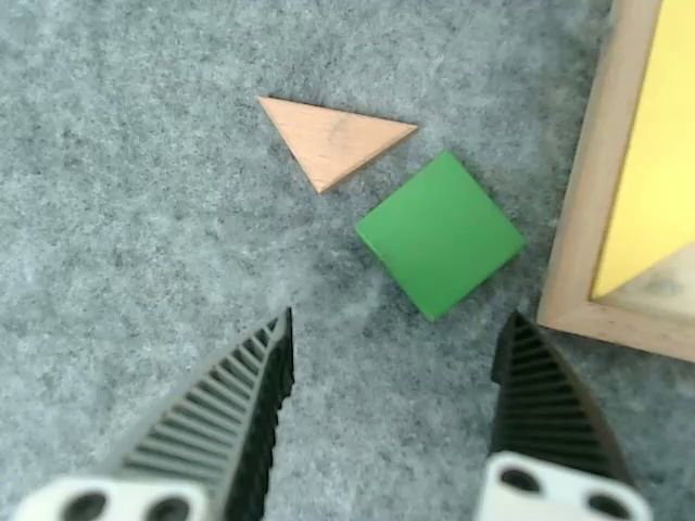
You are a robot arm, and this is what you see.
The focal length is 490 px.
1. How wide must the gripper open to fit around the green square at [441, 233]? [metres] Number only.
0.035
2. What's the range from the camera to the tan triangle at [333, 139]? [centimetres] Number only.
14.6
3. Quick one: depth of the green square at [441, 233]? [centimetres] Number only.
14.0
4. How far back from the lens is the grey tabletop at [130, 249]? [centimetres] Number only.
15.9
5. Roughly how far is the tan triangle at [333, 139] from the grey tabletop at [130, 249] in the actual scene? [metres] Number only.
0.075
